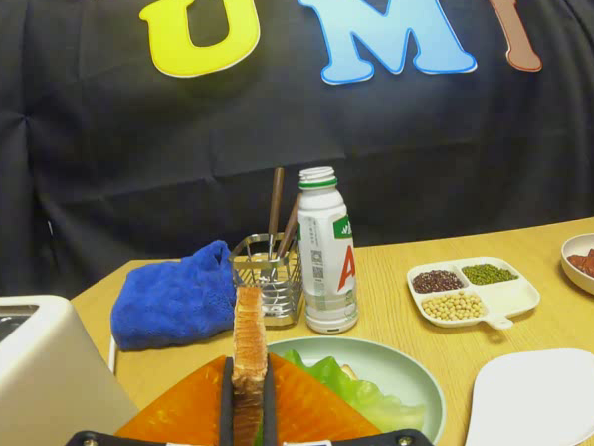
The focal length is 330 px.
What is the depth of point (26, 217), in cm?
85.3
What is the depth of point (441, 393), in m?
0.181
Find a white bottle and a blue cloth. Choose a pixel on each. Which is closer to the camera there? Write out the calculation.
White bottle: at (327, 252), depth ≈ 33.6 cm
Blue cloth: at (174, 297), depth ≈ 40.6 cm
Compare the depths: 33.6 < 40.6
Closer to the camera: white bottle
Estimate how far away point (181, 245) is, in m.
0.821
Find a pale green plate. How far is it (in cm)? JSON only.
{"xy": [399, 371], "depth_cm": 23.9}
